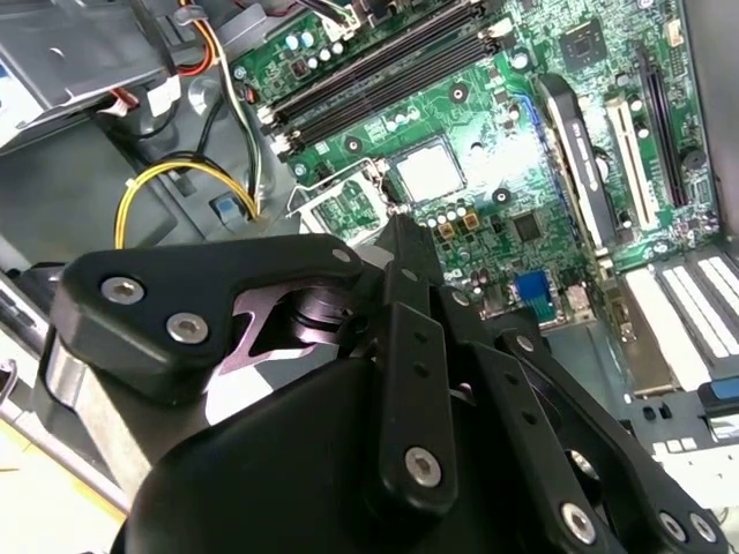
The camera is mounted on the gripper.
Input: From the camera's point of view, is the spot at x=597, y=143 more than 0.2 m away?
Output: Yes
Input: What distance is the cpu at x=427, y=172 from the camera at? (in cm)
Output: Looks like 30.4 cm.
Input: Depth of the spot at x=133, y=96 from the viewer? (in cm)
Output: Roughly 25.9 cm from the viewpoint.
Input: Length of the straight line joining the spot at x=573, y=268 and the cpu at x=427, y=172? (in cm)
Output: The distance is about 12.9 cm.
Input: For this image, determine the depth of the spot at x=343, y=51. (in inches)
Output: It's roughly 10.6 in from the lens.
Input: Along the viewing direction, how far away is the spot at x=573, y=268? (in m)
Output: 0.330 m.
